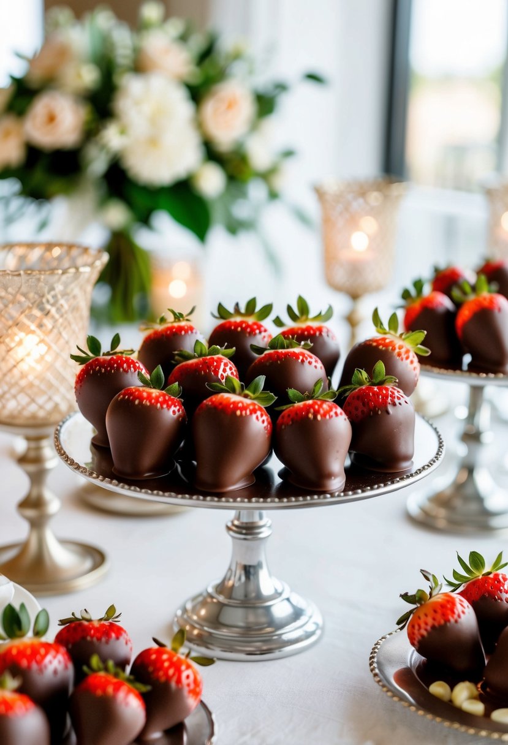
object width the strawberry at [234, 437] - 4.0 cm
the silver cake stand at [249, 578] estimated length - 20.1 cm
the strawberry at [234, 437] overall length - 5.9 cm
width across the red strawberry at [314, 440] - 3.8 cm
the green strawberry calyx at [245, 391] actual length - 3.6 cm
length (the red strawberry at [314, 440]) - 5.5 cm
distance between the cake stand base at [249, 604] and the green strawberry calyx at [245, 391] - 14.7 cm
